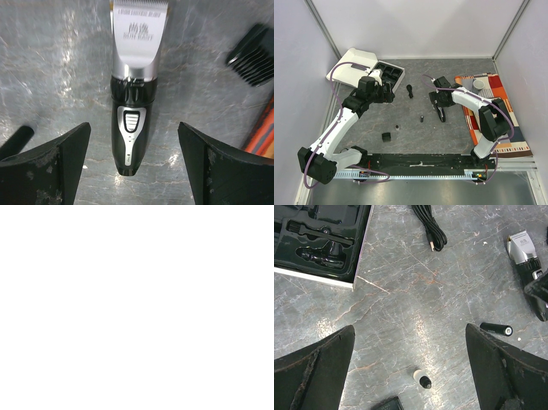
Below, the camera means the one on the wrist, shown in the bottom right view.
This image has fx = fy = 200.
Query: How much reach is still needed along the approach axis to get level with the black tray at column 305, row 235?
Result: Roughly 154 millimeters.
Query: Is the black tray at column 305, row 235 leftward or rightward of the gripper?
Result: Left.
